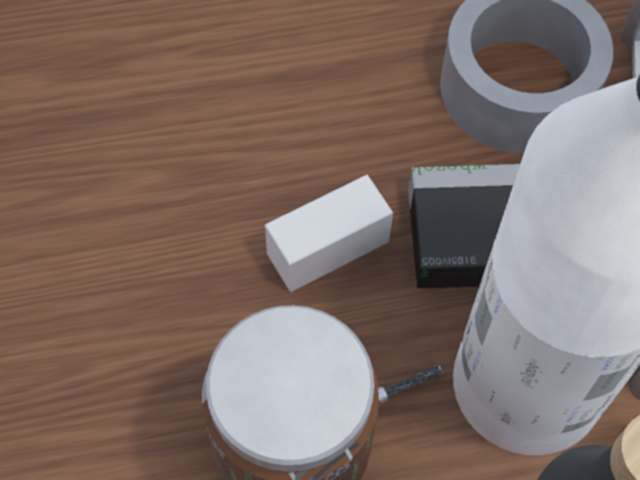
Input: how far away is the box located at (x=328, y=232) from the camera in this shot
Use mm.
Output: It's about 647 mm away.
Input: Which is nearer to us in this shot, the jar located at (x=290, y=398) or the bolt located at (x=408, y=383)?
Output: Looks like the jar.
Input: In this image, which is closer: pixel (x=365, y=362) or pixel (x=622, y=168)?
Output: Pixel (x=622, y=168), by the look of it.
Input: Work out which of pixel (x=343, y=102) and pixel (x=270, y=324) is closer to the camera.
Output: Pixel (x=270, y=324) is closest.
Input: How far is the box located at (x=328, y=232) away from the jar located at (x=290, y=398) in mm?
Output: That's roughly 138 mm.
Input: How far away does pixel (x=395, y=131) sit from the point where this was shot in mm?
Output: 726 mm.
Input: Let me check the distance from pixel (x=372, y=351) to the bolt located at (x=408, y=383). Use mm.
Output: 31 mm or so.
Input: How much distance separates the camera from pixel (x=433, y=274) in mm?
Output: Depth: 657 mm.
